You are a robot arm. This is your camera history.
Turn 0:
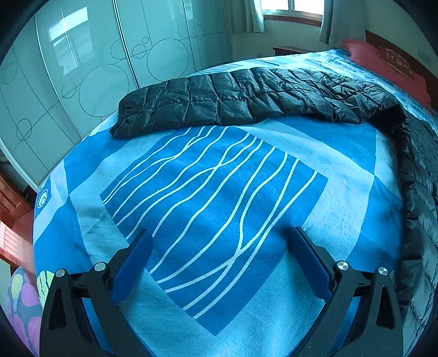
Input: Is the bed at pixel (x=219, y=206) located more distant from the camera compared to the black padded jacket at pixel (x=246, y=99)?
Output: Nope
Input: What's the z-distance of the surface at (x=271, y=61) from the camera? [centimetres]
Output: 36.1
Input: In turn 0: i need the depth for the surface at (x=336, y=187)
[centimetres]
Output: 11.4
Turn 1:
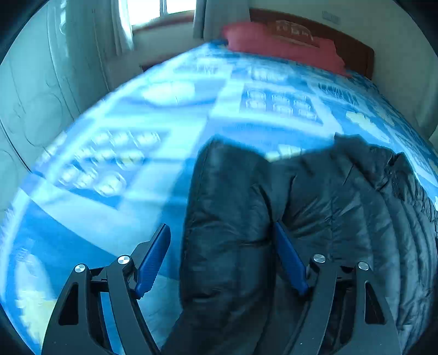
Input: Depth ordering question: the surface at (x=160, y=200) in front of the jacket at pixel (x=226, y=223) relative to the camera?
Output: Nope
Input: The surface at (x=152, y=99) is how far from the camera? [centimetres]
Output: 29.9
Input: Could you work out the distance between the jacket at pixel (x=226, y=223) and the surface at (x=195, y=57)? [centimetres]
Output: 79.4
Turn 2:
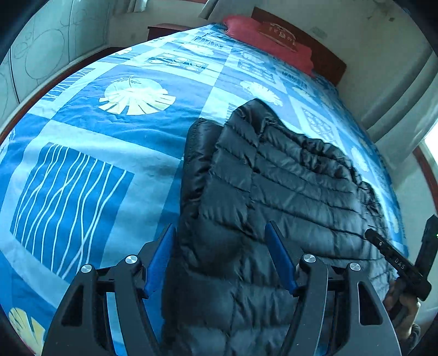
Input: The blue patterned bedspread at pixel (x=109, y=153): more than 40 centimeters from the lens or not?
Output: Nope
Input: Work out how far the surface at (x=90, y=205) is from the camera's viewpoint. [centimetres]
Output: 14.1
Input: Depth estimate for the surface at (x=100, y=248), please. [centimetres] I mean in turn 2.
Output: 12.7
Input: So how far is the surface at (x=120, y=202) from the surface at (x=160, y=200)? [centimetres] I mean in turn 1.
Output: 4.3
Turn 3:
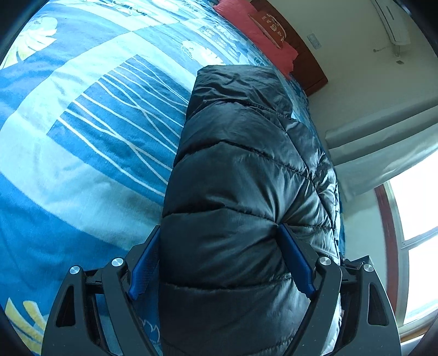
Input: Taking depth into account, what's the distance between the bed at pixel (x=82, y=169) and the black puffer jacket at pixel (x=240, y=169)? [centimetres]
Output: 10.2
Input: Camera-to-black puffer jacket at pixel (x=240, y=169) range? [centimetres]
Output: 9.4
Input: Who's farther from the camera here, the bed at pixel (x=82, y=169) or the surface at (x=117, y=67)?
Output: surface at (x=117, y=67)
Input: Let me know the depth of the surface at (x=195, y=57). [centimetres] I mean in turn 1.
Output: 60.4
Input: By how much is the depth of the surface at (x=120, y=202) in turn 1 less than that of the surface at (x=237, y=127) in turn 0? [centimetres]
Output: 2.8
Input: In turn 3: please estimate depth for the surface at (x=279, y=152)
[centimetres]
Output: 11.1
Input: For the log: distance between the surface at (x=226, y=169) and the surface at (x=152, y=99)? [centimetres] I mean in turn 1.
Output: 28.3
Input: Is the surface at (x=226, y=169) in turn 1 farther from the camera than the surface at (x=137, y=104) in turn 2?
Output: Nope
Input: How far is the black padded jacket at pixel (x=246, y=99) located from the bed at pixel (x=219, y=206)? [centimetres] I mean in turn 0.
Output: 15.0
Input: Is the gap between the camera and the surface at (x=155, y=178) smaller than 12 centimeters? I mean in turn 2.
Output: Nope
